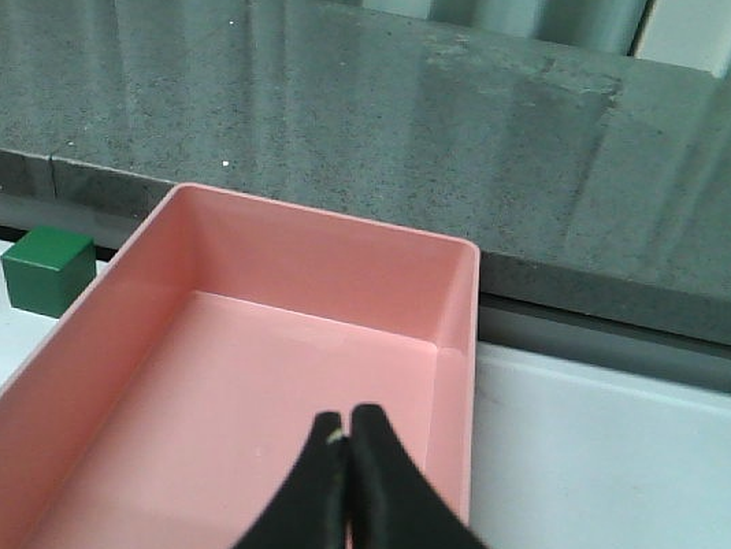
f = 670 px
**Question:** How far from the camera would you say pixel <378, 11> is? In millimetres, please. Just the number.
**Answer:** 1014

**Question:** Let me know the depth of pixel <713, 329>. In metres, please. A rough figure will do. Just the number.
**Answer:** 0.51

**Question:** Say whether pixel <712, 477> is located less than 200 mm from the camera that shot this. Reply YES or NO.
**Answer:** NO.

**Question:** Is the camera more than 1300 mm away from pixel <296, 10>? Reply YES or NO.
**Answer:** NO.

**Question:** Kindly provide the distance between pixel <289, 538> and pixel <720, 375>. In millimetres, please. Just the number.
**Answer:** 551

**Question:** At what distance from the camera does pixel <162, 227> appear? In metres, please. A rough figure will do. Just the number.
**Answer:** 0.48

